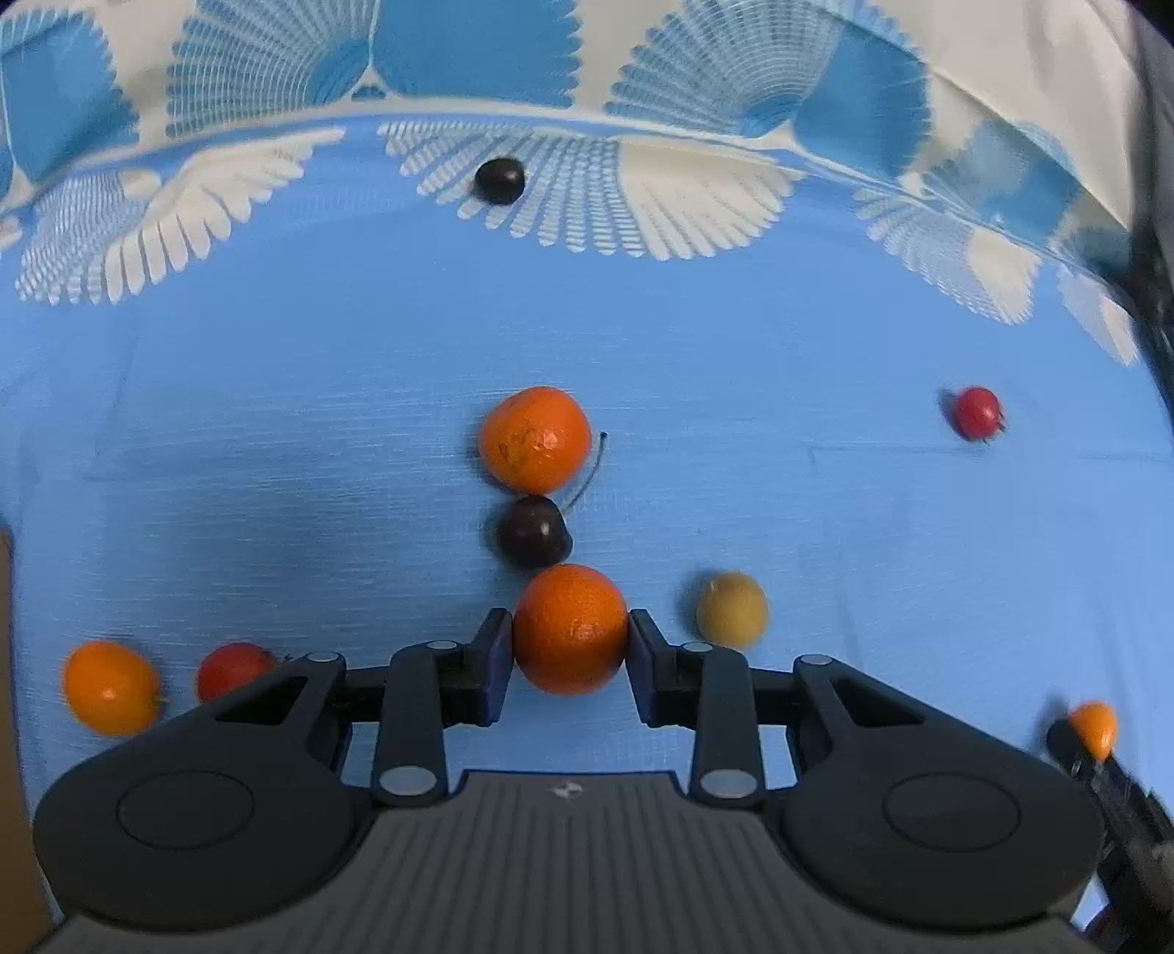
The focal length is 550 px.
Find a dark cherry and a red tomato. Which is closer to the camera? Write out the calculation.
Dark cherry: at (534, 530), depth ≈ 17.8 cm
Red tomato: at (978, 413), depth ≈ 24.0 cm
Comparison: 17.8 < 24.0
Answer: dark cherry
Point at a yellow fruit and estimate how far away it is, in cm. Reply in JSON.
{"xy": [732, 610], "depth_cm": 18.0}
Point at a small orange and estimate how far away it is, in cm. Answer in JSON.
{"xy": [571, 613], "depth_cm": 13.7}
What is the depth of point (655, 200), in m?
0.278
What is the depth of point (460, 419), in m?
0.206
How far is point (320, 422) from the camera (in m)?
0.196
